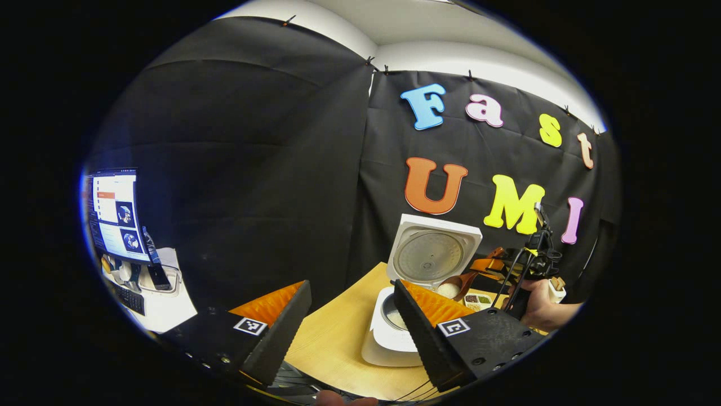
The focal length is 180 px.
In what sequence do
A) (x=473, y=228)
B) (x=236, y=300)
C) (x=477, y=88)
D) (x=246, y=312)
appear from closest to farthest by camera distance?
(x=246, y=312), (x=473, y=228), (x=236, y=300), (x=477, y=88)

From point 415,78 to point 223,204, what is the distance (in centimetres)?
125.0

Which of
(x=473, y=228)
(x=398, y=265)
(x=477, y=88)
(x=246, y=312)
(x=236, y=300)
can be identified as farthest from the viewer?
(x=477, y=88)

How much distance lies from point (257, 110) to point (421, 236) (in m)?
0.713

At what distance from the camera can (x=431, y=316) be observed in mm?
82

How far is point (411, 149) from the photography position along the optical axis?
2.898 feet

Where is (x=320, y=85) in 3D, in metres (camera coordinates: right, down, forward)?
(-0.181, -0.633, 0.649)

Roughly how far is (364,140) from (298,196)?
523 mm

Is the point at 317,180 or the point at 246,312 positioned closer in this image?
the point at 246,312

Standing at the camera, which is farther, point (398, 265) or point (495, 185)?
point (495, 185)

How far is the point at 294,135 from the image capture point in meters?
0.652

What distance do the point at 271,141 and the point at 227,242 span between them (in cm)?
46.9

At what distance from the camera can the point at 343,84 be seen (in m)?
0.743

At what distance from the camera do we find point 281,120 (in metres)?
0.587

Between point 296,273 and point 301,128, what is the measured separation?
0.764 metres

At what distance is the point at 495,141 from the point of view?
0.673 meters

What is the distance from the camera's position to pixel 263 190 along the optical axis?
2.019 ft

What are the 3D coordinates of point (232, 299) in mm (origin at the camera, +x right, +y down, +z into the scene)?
(-567, 480, 547)

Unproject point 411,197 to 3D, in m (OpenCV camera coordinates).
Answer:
(0.269, -0.044, 0.895)

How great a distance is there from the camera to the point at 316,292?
91.3cm

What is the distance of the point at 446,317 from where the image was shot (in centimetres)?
7.7

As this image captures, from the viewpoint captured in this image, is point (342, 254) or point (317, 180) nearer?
point (317, 180)

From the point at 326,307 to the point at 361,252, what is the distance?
543 mm
